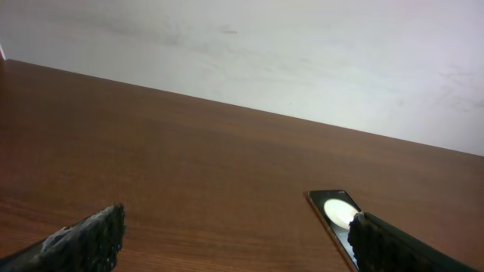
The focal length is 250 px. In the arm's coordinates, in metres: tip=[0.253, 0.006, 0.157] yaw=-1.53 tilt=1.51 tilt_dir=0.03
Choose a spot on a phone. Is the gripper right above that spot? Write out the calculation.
Phone: pixel (323, 199)
Spot straight below the gripper: below the image
Gap right in the image ≈ 0.157 m
Gap up in the image ≈ 0.212 m
Image right, in the arm's axes = (cos(yaw), sin(yaw)) = (cos(-1.53), sin(-1.53)) = (0.041, -0.999)
Image up, in the arm's axes = (-sin(yaw), cos(yaw)) = (0.999, 0.041)
Move = gap right × image right + gap up × image up = 0.157 × (0.041, -0.999) + 0.212 × (0.999, 0.041) = (0.218, -0.148) m
New position = tip + move = (0.253, 0.006) + (0.218, -0.148) = (0.471, -0.142) m
Distance to move = √(0.218² + (-0.148)²) = 0.263 m
Lined up (within 0.02 m)? 0.263 ≥ 0.02, so no
